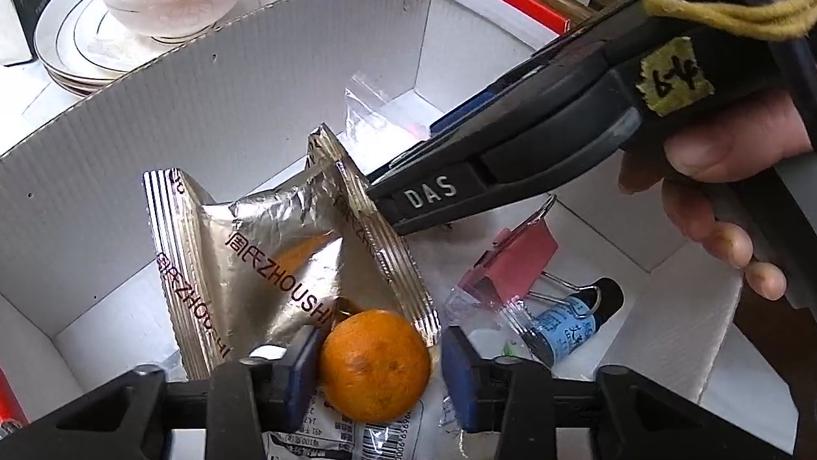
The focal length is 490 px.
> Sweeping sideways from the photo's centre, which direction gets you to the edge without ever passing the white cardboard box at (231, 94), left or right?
Right.
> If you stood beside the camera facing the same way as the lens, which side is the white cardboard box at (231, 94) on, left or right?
Left.
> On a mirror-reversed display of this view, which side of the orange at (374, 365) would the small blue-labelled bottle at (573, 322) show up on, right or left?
Left.
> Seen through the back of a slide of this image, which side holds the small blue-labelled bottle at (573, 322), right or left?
Left.
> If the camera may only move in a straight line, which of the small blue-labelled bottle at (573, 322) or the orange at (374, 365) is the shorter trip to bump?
The orange.
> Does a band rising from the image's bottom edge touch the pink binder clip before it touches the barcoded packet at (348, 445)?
No.
